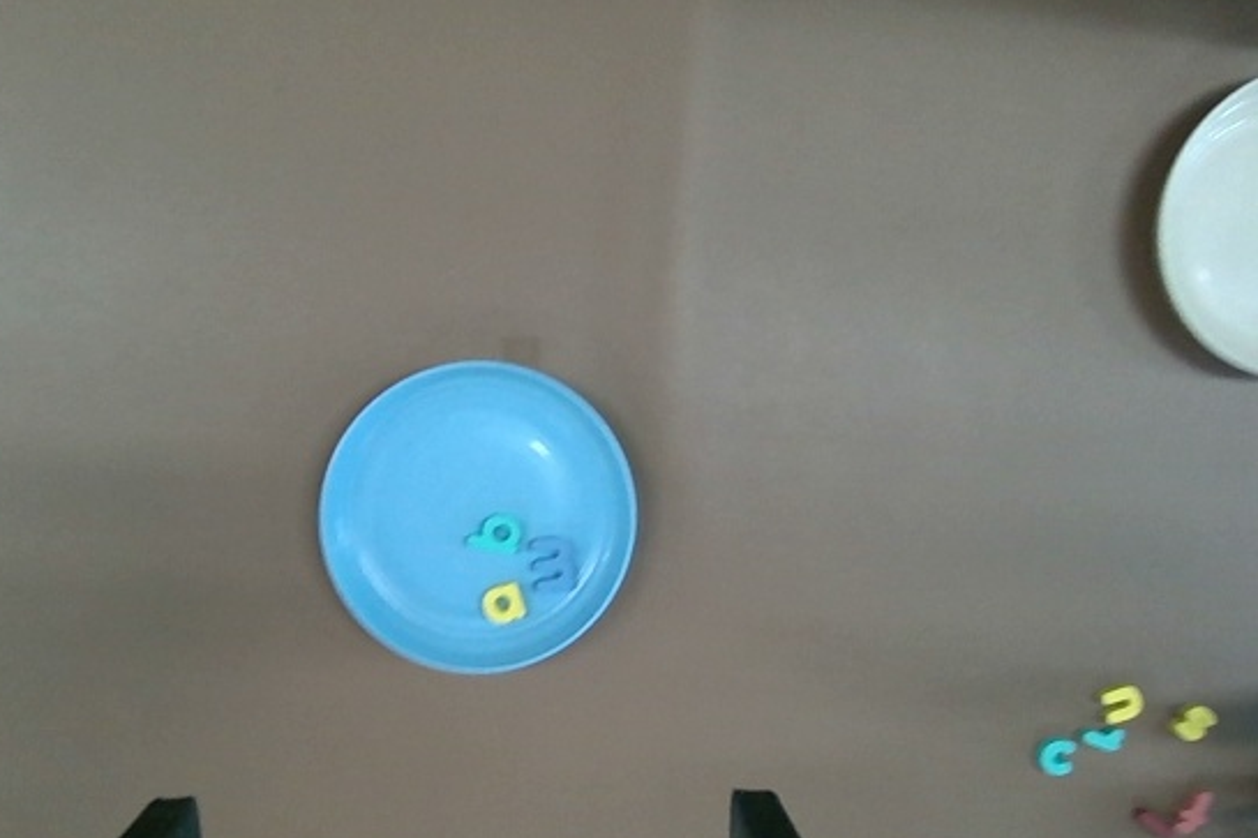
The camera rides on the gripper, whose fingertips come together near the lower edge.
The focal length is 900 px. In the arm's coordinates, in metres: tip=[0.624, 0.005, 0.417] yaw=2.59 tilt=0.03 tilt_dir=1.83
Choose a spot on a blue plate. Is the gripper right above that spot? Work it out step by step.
Blue plate: at (481, 497)
Where the gripper would land: (495, 496)
Offset right in the image ~ -0.009 m
Offset up in the image ~ -0.001 m
Image right, in the arm's axes = (cos(yaw), sin(yaw)) = (cos(2.59), sin(2.59)) = (-0.852, 0.524)
Image up, in the arm's axes = (-sin(yaw), cos(yaw)) = (-0.524, -0.852)
Move = offset right * image right + offset up * image up = -0.009 * (-0.852, 0.524) + (-0.001) * (-0.524, -0.852) = (0.008, -0.004) m
New position = tip + move = (0.624, 0.005) + (0.008, -0.004) = (0.632, 0.001) m
Distance to move = sqrt(0.008**2 + (-0.004)**2) = 0.009 m
Lined up (within 0.02 m)? 0.009 < 0.02, so yes
